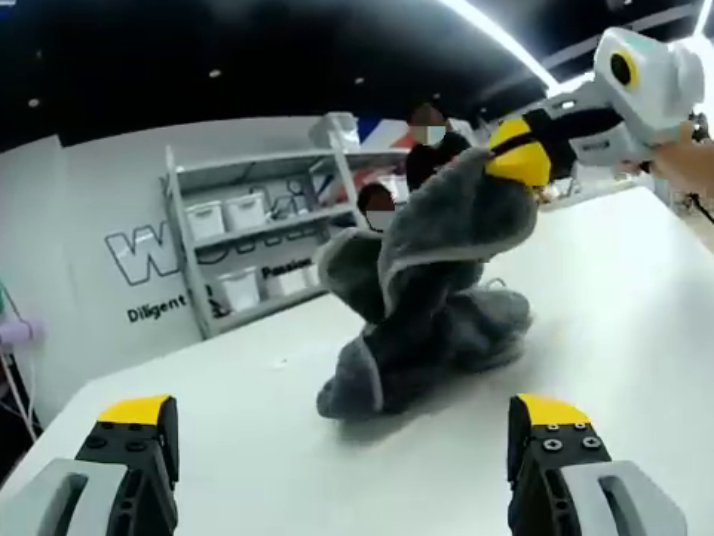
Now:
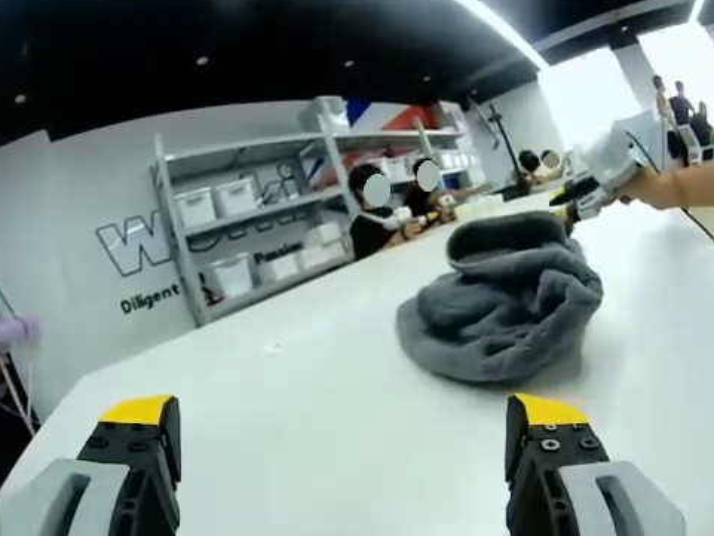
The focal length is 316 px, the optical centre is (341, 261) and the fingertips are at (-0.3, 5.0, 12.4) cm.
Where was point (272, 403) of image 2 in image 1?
[278, 416]
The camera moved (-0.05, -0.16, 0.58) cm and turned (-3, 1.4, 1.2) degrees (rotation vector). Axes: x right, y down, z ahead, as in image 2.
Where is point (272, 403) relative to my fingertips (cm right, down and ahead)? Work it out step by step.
In image 1: (278, 416)
Lens distortion: too large to triangulate
Estimated depth ≈ 28.8 cm
Right of the camera ≈ -6.9 cm
Down from the camera ≈ 14.1 cm
From the fingertips = (right, down, depth) - fingertips = (-6.9, 14.1, 28.8) - (-0.3, 5.0, 12.4) = (-6.6, 9.1, 16.4) cm
Between the fingers? no
